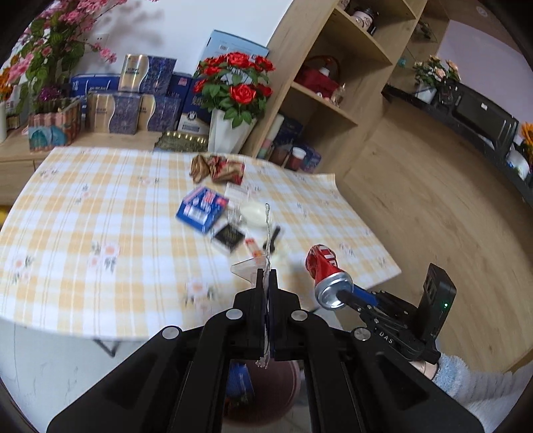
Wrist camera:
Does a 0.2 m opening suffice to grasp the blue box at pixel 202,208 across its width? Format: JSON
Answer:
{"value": true}
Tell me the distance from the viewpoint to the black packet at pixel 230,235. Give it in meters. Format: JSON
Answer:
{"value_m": 0.414}
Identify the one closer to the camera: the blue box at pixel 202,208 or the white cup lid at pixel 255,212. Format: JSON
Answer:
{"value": "blue box"}
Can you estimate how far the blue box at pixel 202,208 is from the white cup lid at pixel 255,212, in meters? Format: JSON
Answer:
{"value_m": 0.153}
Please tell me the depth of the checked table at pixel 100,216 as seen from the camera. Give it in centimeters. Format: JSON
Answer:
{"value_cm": 31.5}
